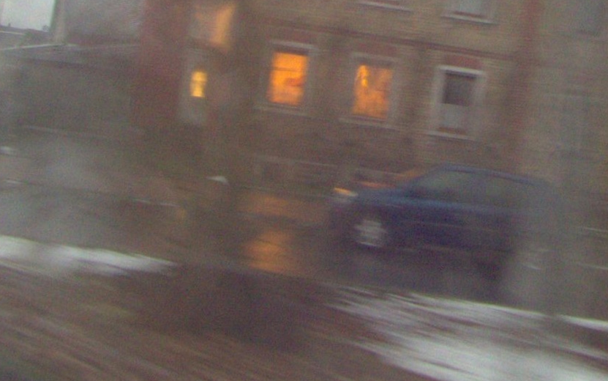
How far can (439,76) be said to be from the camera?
18.4 metres

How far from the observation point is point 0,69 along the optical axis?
21.3 metres

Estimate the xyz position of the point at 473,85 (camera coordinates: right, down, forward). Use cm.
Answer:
(452, -266, 1864)

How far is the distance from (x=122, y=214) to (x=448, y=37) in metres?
13.7

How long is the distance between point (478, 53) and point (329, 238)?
13.6m

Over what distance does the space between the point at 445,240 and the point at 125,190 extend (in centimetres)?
577

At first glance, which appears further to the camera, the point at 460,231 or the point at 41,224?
the point at 460,231

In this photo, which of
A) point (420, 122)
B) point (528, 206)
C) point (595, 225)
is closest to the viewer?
point (595, 225)

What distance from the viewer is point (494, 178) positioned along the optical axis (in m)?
6.05

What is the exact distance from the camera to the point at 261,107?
550 cm

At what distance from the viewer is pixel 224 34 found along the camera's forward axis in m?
7.16

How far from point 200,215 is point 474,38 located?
1356 centimetres

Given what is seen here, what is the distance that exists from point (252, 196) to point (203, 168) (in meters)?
0.53

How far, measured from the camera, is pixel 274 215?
6367 millimetres

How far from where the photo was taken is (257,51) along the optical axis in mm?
6241

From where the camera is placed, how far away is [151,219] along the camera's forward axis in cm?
643

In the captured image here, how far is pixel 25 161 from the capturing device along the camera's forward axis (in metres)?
15.0

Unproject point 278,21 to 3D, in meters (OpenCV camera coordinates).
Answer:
(-0.20, -1.29, 5.74)

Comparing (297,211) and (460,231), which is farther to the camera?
(460,231)

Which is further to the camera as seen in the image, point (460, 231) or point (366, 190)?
point (460, 231)

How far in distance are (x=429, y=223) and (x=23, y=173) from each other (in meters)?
7.42

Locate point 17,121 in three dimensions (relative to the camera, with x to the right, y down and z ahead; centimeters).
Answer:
(-854, -205, 2296)

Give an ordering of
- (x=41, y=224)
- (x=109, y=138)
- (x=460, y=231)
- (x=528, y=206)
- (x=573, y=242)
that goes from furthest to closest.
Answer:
(x=460, y=231) > (x=41, y=224) > (x=528, y=206) > (x=109, y=138) > (x=573, y=242)
